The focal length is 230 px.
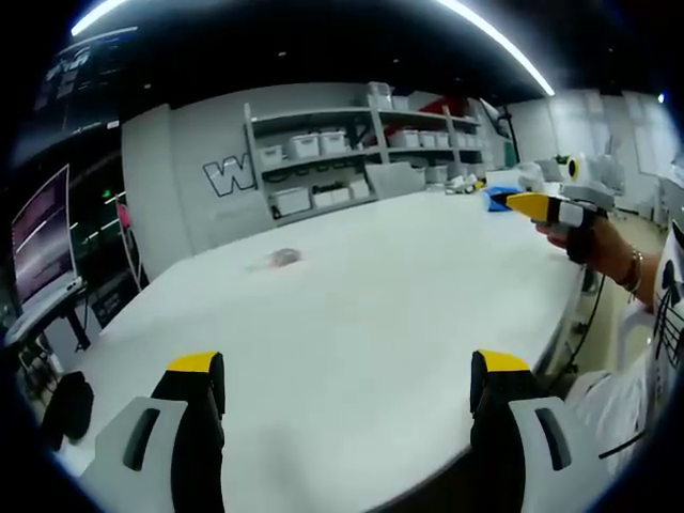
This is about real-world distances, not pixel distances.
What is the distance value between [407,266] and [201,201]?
326.2 centimetres

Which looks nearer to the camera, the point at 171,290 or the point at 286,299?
the point at 286,299

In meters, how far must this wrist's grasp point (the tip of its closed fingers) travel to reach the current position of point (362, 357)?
0.059

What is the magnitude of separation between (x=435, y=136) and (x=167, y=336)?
432.7 centimetres

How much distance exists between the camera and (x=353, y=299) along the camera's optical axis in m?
0.272

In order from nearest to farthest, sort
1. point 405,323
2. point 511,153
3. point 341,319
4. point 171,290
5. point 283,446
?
point 283,446 < point 405,323 < point 341,319 < point 171,290 < point 511,153

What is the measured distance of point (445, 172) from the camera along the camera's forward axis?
384.1 cm

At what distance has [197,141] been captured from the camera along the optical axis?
242.7cm

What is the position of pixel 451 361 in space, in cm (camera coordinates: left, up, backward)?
(-7.7, -7.7, -14.2)

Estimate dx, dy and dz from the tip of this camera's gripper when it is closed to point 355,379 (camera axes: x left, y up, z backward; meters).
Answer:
(-0.009, -0.039, -0.025)

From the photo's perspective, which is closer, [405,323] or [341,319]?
[405,323]

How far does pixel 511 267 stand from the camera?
24.5 cm

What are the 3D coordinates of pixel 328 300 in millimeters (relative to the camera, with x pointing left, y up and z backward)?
(23, -54, -281)

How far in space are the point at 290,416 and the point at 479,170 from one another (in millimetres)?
5312

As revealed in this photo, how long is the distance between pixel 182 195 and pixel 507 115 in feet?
13.474

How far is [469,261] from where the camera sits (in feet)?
0.980

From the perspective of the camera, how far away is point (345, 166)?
360.0 cm

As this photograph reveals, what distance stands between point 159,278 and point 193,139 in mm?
2838

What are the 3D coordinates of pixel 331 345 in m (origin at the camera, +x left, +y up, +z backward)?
(0.014, -0.080, -0.195)

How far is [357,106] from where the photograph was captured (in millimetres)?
3398

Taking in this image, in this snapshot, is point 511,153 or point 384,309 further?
point 511,153

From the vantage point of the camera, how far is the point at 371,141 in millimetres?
3457

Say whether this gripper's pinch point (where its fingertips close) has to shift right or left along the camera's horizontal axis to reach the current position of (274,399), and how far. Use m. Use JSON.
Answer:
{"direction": "left", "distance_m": 0.052}

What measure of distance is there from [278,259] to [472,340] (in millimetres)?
425

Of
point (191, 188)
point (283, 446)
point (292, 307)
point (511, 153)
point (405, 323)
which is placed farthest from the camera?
point (191, 188)

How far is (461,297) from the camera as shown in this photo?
0.717ft

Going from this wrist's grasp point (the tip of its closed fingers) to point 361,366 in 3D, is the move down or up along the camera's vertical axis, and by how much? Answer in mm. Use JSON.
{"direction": "down", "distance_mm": 34}
